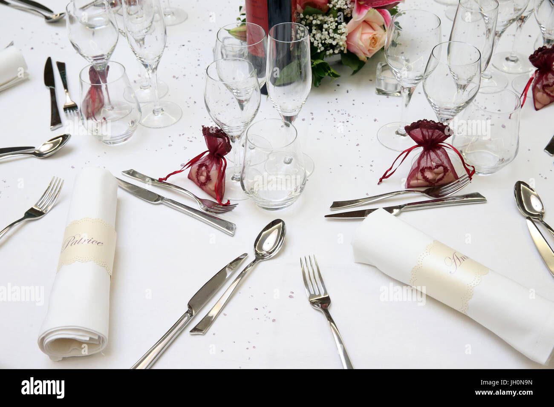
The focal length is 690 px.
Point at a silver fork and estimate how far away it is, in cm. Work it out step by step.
Location: (425, 192)
Endpoints: (330, 207), (470, 181)
Span in the image = √((470 - 330)² + (207 - 181)²) = 142 px
Actual span ≈ 17.7 cm
Depth = focal length × actual span / span in the image = 690 × 17.7 / 142 = 86.0 cm
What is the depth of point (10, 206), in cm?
86.5
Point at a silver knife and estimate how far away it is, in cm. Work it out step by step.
Location: (415, 205)
Endpoints: (325, 216), (485, 197)
Span in the image = √((485 - 325)² + (216 - 197)²) = 161 px
Actual span ≈ 19.7 cm
Depth = focal length × actual span / span in the image = 690 × 19.7 / 161 = 84.4 cm
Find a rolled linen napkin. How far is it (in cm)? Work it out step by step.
Location: (83, 270)
Endpoints: (70, 355), (99, 169)
Span in the image = √((99 - 70)² + (355 - 169)²) = 188 px
Actual span ≈ 20.1 cm
Depth = focal length × actual span / span in the image = 690 × 20.1 / 188 = 73.8 cm
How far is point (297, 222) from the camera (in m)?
0.839
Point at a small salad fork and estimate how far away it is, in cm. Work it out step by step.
Location: (322, 302)
Endpoints: (304, 257), (349, 368)
Span in the image = √((349 - 304)² + (368 - 257)²) = 120 px
Actual span ≈ 13.1 cm
Depth = focal length × actual span / span in the image = 690 × 13.1 / 120 = 75.3 cm
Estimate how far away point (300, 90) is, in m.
0.872
